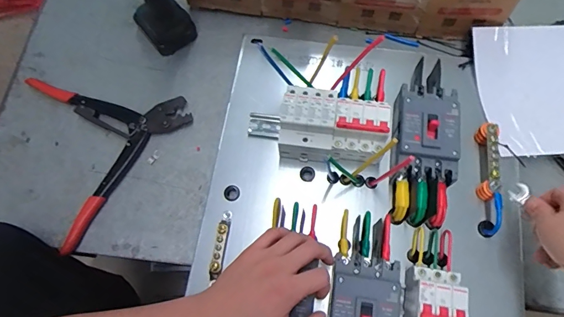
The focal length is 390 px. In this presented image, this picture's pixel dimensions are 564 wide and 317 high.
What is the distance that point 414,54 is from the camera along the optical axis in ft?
2.067

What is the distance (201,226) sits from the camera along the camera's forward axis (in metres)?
0.539

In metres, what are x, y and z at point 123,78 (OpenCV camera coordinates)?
(-0.248, -0.125, 0.608)

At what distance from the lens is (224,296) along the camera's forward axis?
1.327ft

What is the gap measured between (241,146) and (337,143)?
14.3cm

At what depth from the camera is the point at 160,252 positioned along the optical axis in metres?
0.534

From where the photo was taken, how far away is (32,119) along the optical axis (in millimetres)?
594

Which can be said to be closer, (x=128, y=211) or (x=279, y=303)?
(x=279, y=303)

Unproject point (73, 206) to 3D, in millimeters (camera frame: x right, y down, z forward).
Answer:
(-297, 69, 555)

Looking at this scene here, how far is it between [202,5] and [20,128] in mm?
342

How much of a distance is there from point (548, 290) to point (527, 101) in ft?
0.893

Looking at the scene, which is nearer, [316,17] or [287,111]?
[287,111]

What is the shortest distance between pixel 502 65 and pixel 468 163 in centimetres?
17.2

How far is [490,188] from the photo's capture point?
1.689ft

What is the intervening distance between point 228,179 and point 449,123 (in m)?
0.306

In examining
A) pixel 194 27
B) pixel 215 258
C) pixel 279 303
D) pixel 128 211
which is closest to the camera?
pixel 279 303

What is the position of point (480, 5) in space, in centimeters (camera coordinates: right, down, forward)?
(29.2, -22.5, 57.2)

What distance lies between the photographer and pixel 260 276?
0.412 m

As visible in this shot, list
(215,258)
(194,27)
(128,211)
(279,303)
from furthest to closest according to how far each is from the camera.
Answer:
(194,27) > (128,211) > (215,258) > (279,303)

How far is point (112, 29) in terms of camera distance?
0.656 metres

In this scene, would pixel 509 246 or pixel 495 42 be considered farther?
pixel 495 42

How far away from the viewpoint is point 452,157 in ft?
1.618
